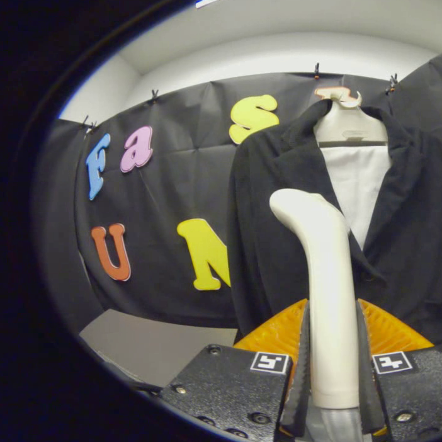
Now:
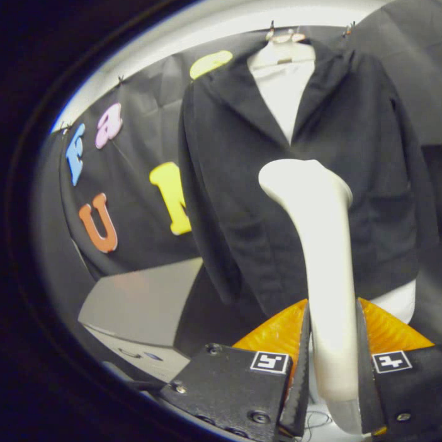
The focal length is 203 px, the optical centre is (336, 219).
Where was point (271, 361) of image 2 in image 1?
on the gripper
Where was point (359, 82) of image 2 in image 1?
[429, 180]
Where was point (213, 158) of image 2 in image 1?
[273, 256]
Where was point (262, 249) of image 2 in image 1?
hidden
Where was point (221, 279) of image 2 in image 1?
hidden
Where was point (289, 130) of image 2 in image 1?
[362, 236]
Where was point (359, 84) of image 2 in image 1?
[429, 182]
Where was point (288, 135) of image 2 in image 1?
[360, 242]
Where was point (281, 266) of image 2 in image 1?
hidden
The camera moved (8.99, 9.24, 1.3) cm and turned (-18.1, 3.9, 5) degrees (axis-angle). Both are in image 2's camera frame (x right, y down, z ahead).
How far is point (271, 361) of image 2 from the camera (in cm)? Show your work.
Match in image 1: it moves with the camera, so can't triangulate
Depth by eye: about 6.0 cm
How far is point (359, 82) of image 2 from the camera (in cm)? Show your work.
Match in image 1: (429, 180)
Lens distortion: too large to triangulate
Depth by eye: about 28.2 cm
